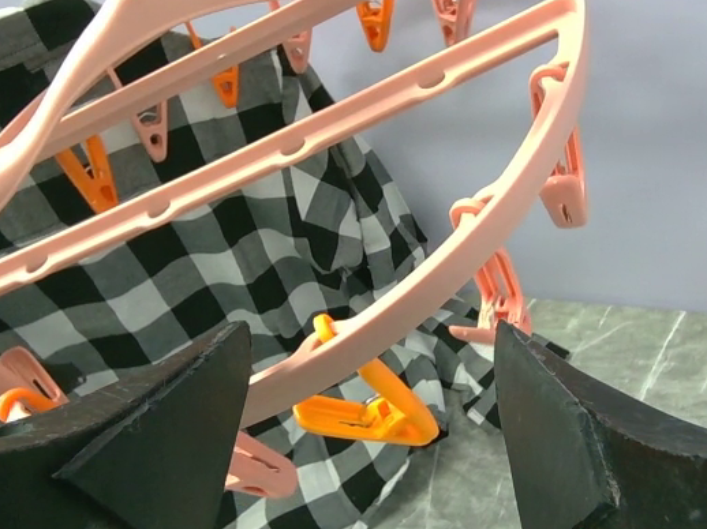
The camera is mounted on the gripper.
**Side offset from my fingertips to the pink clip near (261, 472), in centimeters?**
Around 4.1cm left.

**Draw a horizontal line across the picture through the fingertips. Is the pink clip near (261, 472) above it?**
No.

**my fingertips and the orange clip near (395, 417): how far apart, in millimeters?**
It measures 46mm.

